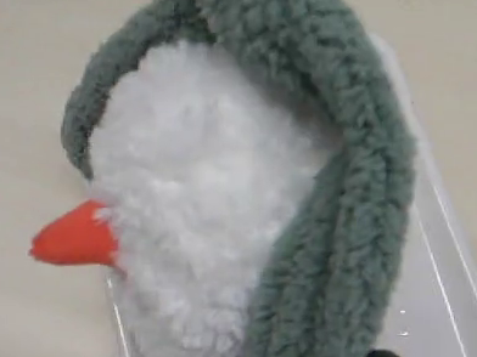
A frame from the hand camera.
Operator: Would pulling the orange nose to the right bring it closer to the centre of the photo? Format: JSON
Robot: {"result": "yes"}
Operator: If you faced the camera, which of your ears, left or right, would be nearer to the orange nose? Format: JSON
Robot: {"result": "right"}
